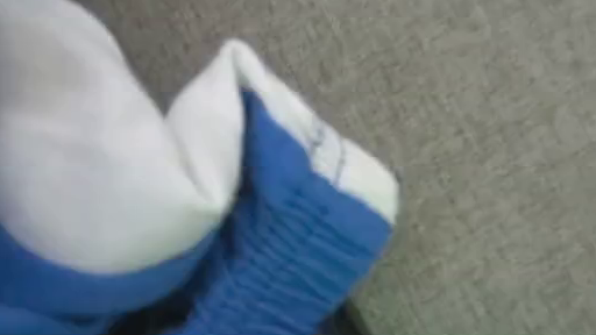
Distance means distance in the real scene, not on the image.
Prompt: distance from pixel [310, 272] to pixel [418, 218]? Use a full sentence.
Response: The real-world distance between pixel [310, 272] and pixel [418, 218] is approximately 31 mm.

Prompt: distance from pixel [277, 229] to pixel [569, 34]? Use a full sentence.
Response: The real-world distance between pixel [277, 229] and pixel [569, 34] is approximately 80 mm.

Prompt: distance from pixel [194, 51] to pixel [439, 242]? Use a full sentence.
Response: The real-world distance between pixel [194, 51] and pixel [439, 242] is approximately 58 mm.

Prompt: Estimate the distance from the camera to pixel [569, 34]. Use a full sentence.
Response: From where the picture was taken, pixel [569, 34] is about 127 mm away.

